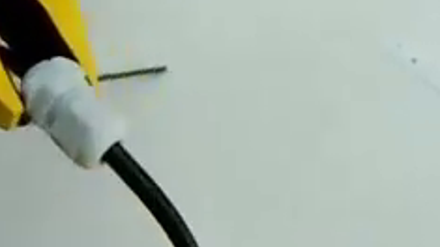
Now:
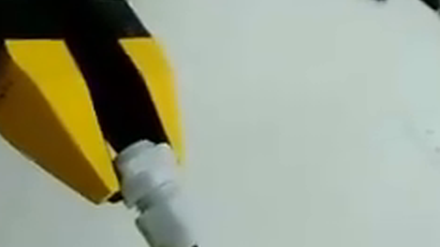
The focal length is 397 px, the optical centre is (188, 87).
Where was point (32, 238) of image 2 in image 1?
[12, 227]
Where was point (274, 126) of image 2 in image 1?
[236, 69]
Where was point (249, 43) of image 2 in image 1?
out of view
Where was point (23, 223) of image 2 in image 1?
[1, 214]
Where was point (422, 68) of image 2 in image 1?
out of view
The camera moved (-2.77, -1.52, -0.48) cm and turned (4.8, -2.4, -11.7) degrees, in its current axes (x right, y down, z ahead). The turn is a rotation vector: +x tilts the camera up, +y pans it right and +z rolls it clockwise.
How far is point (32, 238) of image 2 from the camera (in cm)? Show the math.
Match in image 1: (12, 227)
Lens distortion: too large to triangulate
Depth ≈ 28.4 cm
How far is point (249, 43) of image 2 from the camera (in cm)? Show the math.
Match in image 1: out of view, so can't triangulate
Depth ≈ 57.3 cm
